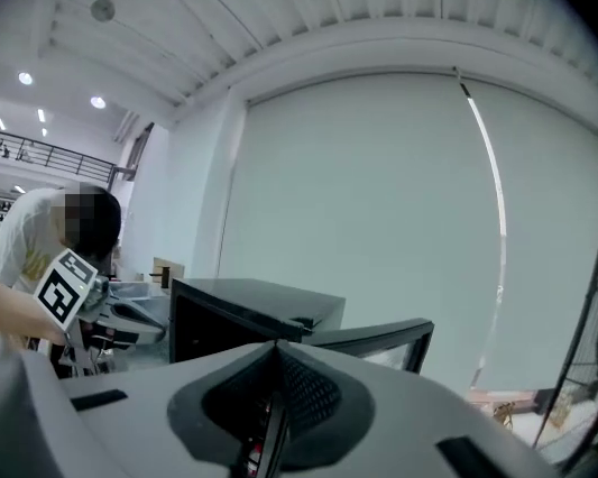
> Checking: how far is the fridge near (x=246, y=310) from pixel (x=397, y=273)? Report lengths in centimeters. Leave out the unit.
73.3
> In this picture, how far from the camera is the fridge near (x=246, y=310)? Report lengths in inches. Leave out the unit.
9.3
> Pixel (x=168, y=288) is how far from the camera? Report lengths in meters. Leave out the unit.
0.989
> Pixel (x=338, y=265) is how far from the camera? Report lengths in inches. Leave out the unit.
33.1
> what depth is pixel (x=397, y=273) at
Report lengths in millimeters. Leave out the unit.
729
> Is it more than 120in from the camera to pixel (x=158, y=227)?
No.
